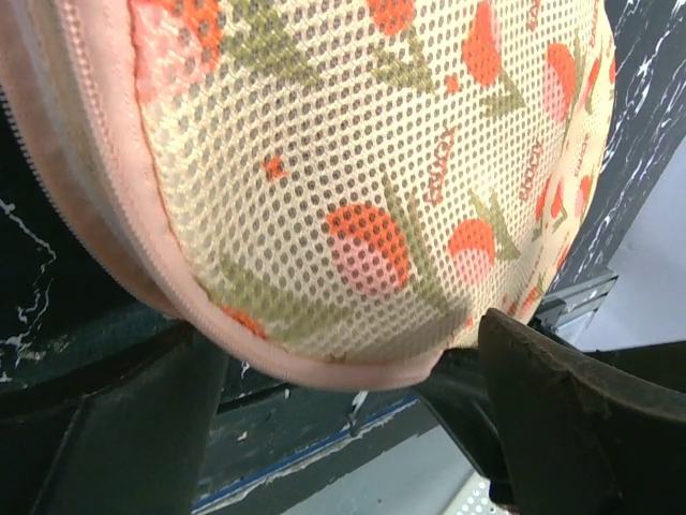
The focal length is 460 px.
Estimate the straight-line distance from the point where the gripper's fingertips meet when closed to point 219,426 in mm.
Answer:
113

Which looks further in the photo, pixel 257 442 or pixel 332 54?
pixel 257 442

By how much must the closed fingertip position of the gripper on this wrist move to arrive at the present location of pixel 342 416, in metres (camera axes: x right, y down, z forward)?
(-0.003, 0.085, 0.152)

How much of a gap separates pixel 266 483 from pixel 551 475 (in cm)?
21.9

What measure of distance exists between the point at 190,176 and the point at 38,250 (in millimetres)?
69

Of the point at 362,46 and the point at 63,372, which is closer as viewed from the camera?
the point at 362,46

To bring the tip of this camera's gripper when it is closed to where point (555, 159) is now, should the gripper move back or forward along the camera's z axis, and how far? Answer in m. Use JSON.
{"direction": "forward", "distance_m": 0.024}

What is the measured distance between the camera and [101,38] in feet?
0.219

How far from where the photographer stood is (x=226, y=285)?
96mm

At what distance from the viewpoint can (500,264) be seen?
0.539 feet

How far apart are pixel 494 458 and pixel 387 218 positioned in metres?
0.141

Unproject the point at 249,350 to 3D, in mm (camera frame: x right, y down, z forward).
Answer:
(-20, 20, 102)

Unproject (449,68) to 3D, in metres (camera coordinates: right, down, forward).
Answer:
(0.028, -0.049, 0.120)

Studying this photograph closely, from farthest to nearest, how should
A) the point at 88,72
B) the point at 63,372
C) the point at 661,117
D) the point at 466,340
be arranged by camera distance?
the point at 661,117, the point at 466,340, the point at 63,372, the point at 88,72

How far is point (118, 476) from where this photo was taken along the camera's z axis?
84 millimetres

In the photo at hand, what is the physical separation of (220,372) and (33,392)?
66 millimetres

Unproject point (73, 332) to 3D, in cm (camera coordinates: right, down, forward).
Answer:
(-8.2, 2.3, 14.4)

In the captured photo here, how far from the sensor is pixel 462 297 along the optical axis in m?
0.150

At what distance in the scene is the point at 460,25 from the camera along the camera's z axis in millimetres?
119

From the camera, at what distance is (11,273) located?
124 millimetres

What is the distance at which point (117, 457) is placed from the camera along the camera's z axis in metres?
0.084

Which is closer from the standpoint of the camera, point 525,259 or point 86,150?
point 86,150

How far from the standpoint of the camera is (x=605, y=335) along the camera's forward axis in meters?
0.675

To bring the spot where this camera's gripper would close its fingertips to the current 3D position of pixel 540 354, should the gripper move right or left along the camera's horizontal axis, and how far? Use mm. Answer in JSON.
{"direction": "right", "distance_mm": 40}

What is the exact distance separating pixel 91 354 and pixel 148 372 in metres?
0.071

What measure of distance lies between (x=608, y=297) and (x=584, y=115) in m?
0.577

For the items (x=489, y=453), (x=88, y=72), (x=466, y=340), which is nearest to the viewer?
(x=88, y=72)
